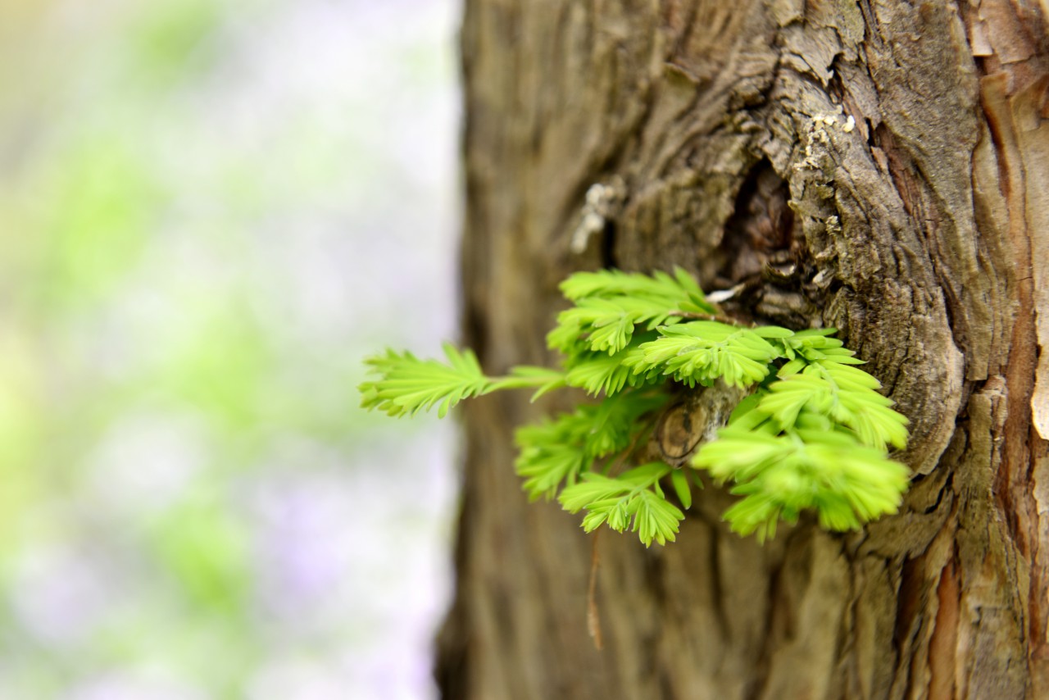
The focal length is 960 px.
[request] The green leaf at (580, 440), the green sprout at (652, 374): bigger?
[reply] green sprout
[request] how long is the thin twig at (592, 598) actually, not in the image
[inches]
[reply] 1.1
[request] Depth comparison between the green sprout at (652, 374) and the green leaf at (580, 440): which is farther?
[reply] green leaf
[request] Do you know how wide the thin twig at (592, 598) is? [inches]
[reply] 0.1
